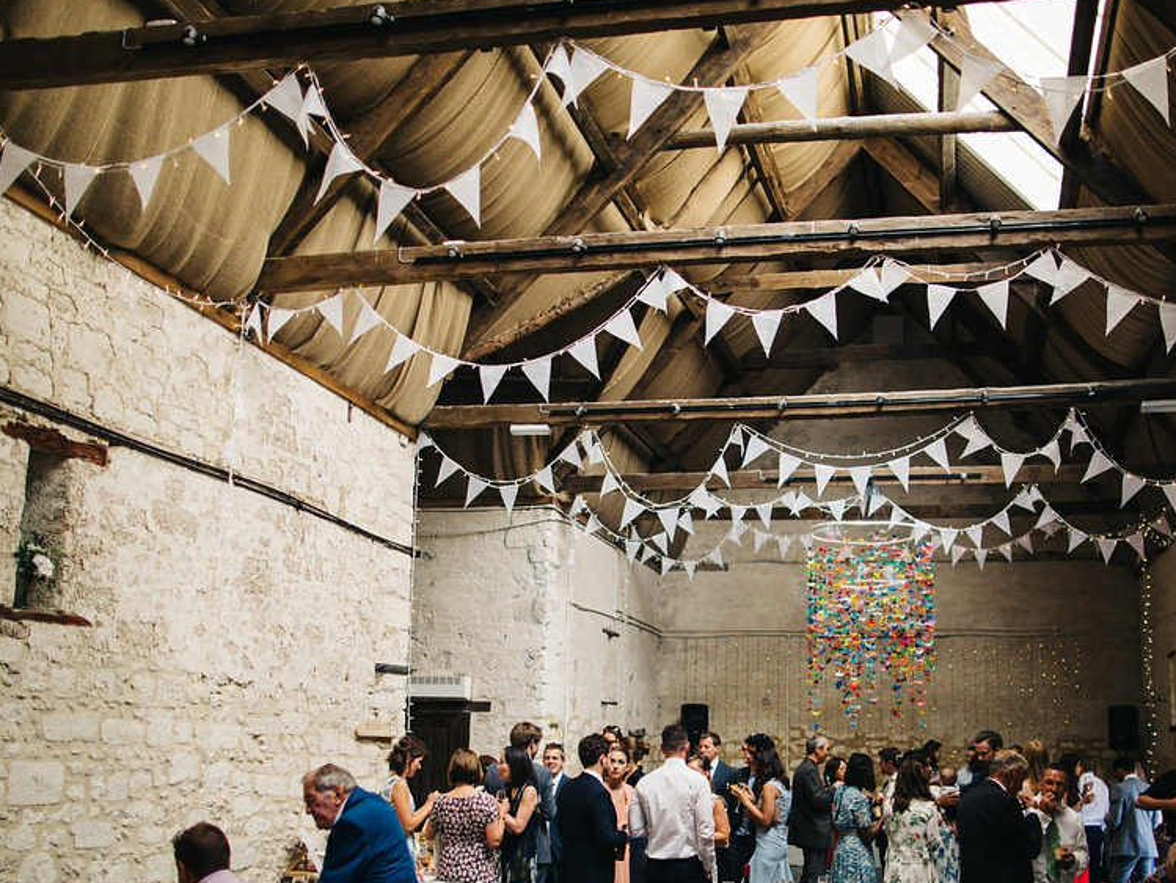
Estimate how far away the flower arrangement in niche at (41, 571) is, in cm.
523.4
